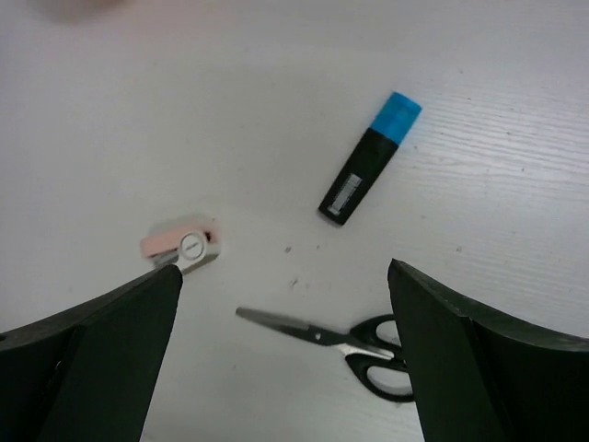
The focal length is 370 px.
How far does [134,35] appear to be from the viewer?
0.333 meters

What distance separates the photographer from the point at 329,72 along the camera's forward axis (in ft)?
0.950

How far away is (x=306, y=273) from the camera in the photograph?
29.1 cm

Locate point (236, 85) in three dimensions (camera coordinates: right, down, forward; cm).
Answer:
(-5.0, -11.8, 30.8)

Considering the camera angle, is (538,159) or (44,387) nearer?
(44,387)

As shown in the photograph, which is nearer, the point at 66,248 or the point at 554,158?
the point at 554,158

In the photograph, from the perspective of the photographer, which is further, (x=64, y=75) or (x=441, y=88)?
(x=64, y=75)

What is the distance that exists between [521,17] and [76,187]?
0.398 metres

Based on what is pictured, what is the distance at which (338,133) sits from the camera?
28.7cm

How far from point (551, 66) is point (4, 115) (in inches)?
19.37

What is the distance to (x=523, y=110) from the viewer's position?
0.256 m

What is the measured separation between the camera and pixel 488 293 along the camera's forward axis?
0.850 feet

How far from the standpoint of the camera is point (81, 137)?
1.131 feet

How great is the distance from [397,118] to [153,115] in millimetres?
213

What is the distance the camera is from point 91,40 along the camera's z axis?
1.129ft

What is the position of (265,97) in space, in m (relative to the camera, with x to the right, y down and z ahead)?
(-0.026, -0.105, 0.302)

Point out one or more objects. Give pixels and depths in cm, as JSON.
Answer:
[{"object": "blue-capped highlighter", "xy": [368, 172], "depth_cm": 26.6}, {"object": "small beige-silver stapler", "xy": [184, 247], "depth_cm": 28.8}]

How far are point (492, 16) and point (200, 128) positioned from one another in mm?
243
